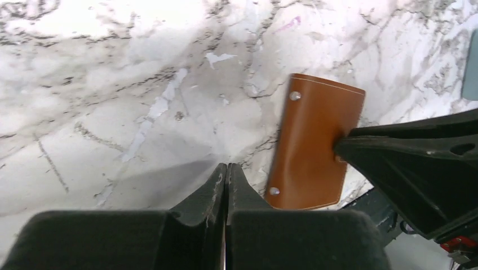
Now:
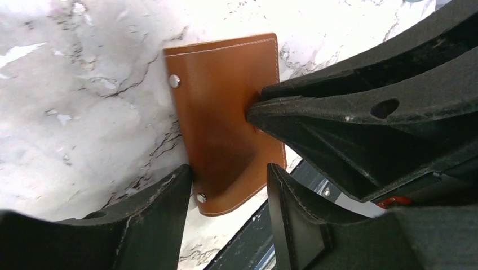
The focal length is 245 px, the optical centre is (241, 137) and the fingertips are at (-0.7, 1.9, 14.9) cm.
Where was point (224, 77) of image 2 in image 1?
[324, 108]
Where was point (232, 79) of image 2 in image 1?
[329, 111]
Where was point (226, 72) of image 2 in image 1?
[324, 105]
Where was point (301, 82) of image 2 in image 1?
[388, 128]
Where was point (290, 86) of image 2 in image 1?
[379, 129]
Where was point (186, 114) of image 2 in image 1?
[291, 124]
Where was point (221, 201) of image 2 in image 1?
[285, 201]
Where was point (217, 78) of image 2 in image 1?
[320, 106]
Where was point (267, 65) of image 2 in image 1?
[353, 112]
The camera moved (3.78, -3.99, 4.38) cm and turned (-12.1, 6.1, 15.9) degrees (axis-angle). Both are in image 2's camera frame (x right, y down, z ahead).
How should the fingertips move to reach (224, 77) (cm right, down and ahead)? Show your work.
Match in image 1: (324, 108)
Lens distortion: small
Without the rotation = (324, 108) rotated by (12.1, -6.1, -15.9) degrees = (281, 36)
Parallax in x = 281 - 224 = 57 px
Pixels from centre = 281 - 241 = 40 px
Depth = (focal length * move right - pixels from centre * move ahead) / parallax = (245 * 3.78 - 40 * 4.38) / 57 = (926.1 - 175.2) / 57 = 750.9 / 57 = 13.2 cm
Right of the camera = (x - centre x) * depth / focal length = (224 - 241) * 13.2 / 245 = -0.9 cm
Down from the camera = (y - centre y) * depth / focal length = (77 - 137) * 13.2 / 245 = -3.2 cm
From the fingertips = (right, down, depth) - fingertips = (-0.9, -3.2, 13.2) - (-0.7, 1.9, 14.9) = (-0.2, -5.1, -1.7) cm
Between the fingers? no
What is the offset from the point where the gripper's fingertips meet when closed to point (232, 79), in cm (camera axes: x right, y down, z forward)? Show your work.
Match in image 1: (329, 111)
Lens distortion: small
Without the rotation = (329, 111) rotated by (12.1, -6.1, -15.9) degrees = (287, 38)
Parallax in x = 287 - 232 = 55 px
Pixels from centre = 287 - 241 = 46 px
Depth = (focal length * move right - pixels from centre * move ahead) / parallax = (245 * 3.78 - 46 * 4.38) / 55 = (926.1 - 201.48) / 55 = 724.62 / 55 = 13.2 cm
Right of the camera = (x - centre x) * depth / focal length = (232 - 241) * 13.2 / 245 = -0.5 cm
Down from the camera = (y - centre y) * depth / focal length = (79 - 137) * 13.2 / 245 = -3.1 cm
From the fingertips = (right, down, depth) - fingertips = (-0.5, -3.1, 13.2) - (-0.7, 1.9, 14.9) = (0.2, -5.0, -1.7) cm
Between the fingers? no
